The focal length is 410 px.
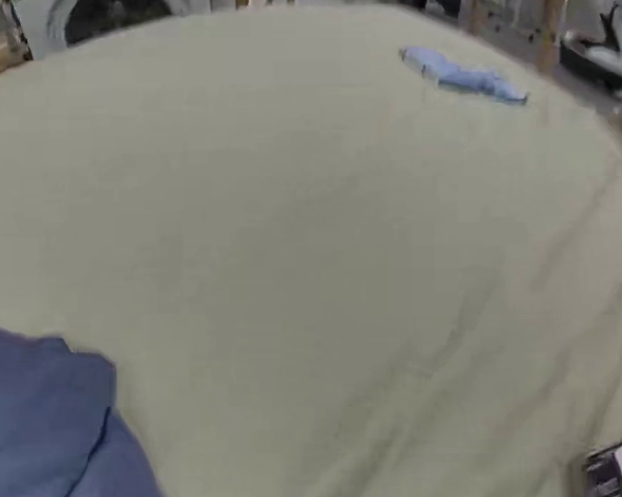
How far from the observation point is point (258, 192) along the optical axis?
29.1 cm

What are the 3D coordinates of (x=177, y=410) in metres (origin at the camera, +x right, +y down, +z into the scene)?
(-0.059, 0.073, 0.167)

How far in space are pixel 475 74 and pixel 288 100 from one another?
29.6 centimetres

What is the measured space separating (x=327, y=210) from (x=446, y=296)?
0.09 metres

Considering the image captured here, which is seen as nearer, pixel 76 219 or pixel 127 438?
pixel 127 438

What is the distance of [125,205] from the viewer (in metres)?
0.28

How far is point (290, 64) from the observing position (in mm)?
505

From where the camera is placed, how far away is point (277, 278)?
0.757ft

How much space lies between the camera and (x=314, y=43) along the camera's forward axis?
589 mm

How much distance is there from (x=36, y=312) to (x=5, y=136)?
318 mm

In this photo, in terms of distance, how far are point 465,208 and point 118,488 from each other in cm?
28.4

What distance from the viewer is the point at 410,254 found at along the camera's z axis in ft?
0.84

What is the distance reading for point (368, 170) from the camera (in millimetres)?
322

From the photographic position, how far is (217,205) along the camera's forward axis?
0.28 meters

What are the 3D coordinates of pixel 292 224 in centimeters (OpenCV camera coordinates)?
(-1.1, -1.5, 26.6)

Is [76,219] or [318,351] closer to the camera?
[318,351]

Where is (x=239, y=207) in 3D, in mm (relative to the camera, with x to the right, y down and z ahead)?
(-47, -28, 277)

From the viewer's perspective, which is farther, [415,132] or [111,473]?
[415,132]

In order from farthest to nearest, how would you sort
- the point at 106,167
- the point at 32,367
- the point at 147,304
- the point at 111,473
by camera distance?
1. the point at 106,167
2. the point at 147,304
3. the point at 32,367
4. the point at 111,473

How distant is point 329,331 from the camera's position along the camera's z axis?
207 mm

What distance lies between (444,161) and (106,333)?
0.970 feet

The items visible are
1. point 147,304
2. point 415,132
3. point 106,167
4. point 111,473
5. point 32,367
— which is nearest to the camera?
point 111,473

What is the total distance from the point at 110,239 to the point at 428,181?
23.7 centimetres
